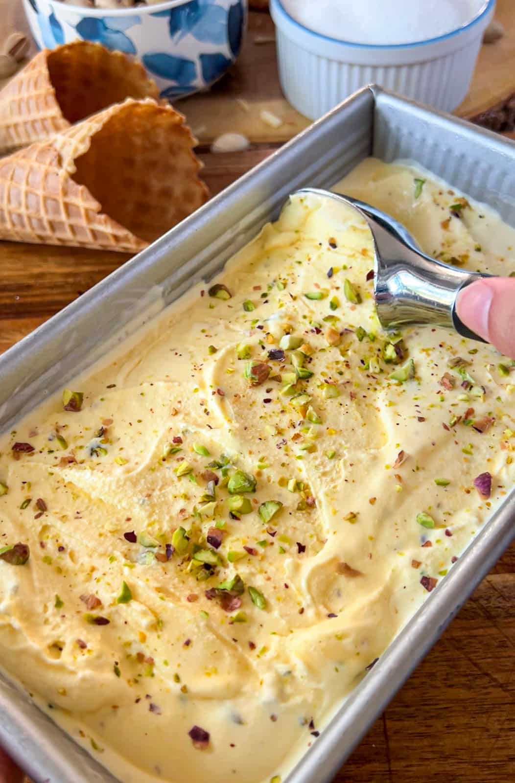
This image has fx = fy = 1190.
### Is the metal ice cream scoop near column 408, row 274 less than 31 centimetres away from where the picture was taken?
No.

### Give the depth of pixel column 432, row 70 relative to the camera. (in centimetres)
Roughly 50.2 centimetres.

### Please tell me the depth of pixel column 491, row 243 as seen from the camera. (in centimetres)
Roughly 42.7 centimetres.

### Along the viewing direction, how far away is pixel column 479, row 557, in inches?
Roughly 13.1 inches.

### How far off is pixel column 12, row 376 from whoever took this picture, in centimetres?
Roughly 36.9 centimetres.

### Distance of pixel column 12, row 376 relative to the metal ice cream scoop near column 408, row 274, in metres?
Roughly 0.133 metres.

